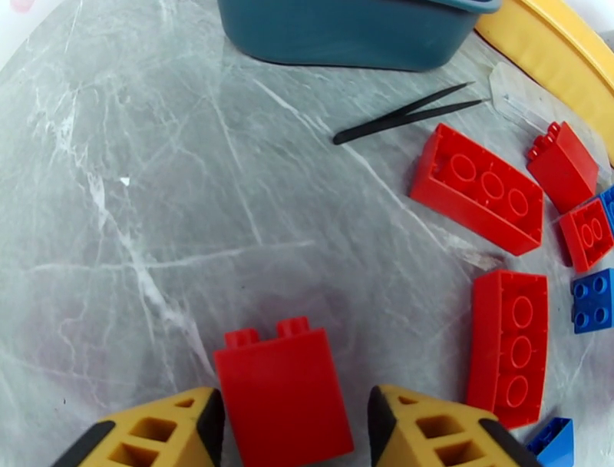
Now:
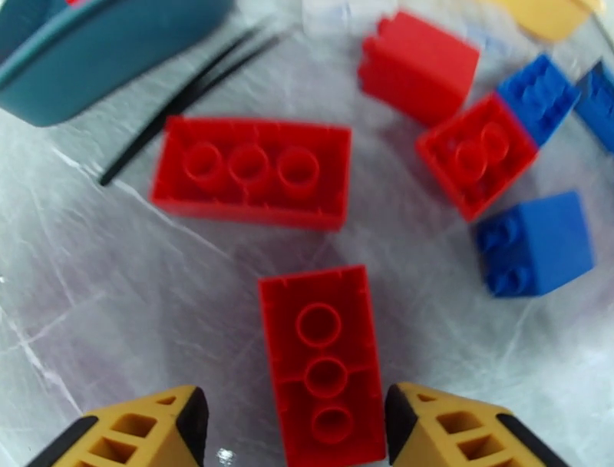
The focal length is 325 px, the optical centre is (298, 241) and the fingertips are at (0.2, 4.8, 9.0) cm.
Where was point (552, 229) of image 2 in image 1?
out of view
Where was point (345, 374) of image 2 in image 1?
[530, 351]
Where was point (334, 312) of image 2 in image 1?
[530, 305]
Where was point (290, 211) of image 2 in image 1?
[517, 227]
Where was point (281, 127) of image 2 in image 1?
[510, 169]
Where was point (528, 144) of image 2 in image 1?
[610, 237]
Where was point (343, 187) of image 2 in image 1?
[540, 226]
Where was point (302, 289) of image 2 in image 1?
[516, 283]
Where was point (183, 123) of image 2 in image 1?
[451, 132]
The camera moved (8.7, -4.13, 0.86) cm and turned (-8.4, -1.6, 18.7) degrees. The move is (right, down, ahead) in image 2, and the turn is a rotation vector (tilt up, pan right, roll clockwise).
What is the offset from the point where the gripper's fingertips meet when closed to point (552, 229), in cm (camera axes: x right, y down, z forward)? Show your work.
Match in image 1: out of view, so can't triangulate
Depth by eye ≈ 8.3 cm
Right of the camera ≈ 8.7 cm
Down from the camera ≈ -0.4 cm
Offset = (right, down, depth) - fingertips = (8.7, -0.4, 8.3) - (0.2, 4.8, 9.0) = (8.5, -5.2, -0.7) cm
Would the fingertips close on that exact spot? no
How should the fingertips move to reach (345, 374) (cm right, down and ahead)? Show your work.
Match in image 1: (530, 351)
Lens distortion: too large to triangulate
Depth by eye ≈ 8.7 cm
Right of the camera ≈ 1.4 cm
Down from the camera ≈ 3.8 cm
Offset = (right, down, depth) - fingertips = (1.4, 3.8, 8.7) - (0.2, 4.8, 9.0) = (1.2, -1.0, -0.3) cm
Would the fingertips close on that exact spot? maybe
